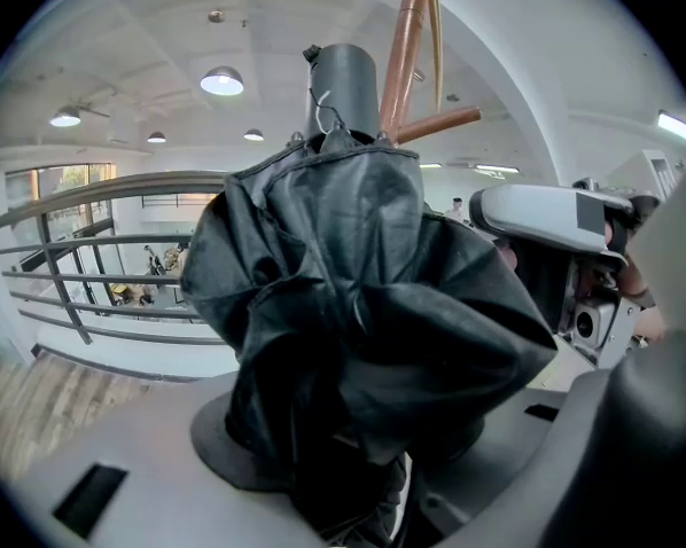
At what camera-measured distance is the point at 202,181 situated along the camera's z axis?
0.440m

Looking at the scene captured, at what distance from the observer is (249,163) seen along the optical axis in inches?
177.43

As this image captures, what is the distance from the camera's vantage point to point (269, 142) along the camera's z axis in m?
4.250

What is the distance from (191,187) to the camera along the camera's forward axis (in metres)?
0.433

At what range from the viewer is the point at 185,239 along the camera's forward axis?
50.3cm
